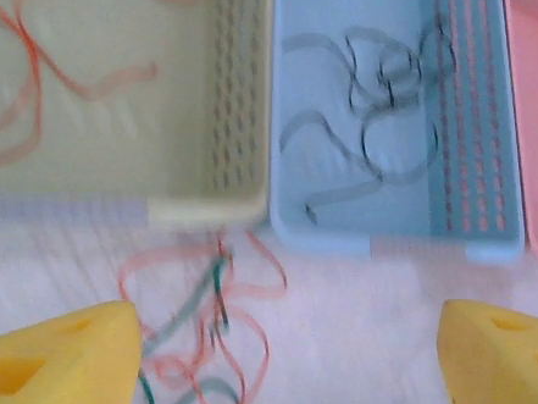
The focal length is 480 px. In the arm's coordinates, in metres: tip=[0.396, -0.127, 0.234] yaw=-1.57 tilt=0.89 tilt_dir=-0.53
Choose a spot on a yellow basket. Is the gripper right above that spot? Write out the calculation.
Yellow basket: pixel (243, 33)
Where the gripper would land: (86, 298)
Gap right in the picture ~ 0.065 m
Gap up in the picture ~ 0.154 m
Picture right, in the arm's axes = (cos(yaw), sin(yaw)) = (cos(-1.57), sin(-1.57)) = (0.001, -1.000)
Picture up, in the arm's axes = (-sin(yaw), cos(yaw)) = (1.000, 0.001)
Move = gap right * picture right + gap up * picture up = 0.065 * (0.001, -1.000) + 0.154 * (1.000, 0.001) = (0.154, -0.065) m
New position = tip + move = (0.396, -0.127) + (0.154, -0.065) = (0.550, -0.192) m
Distance to move = sqrt(0.154**2 + (-0.065)**2) = 0.167 m
Lined up (within 0.02 m)? 0.167 >= 0.02, so no
